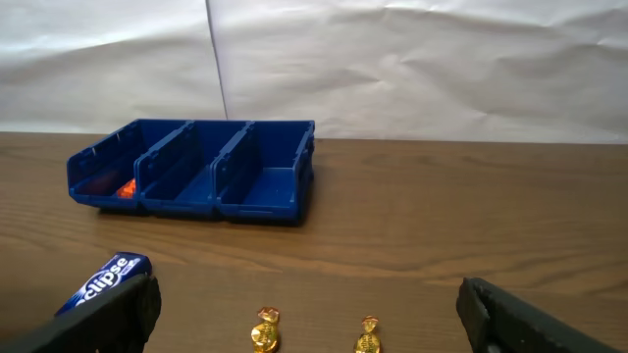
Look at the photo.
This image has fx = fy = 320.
(1) What about the gold candy at pixel (265, 333), within 8.8 cm of the jaw tips? Reply YES or NO.
Solution: NO
(2) Work out how far the gripper fingertips are from the blue mint pack. Round it.
Solution: 29 cm
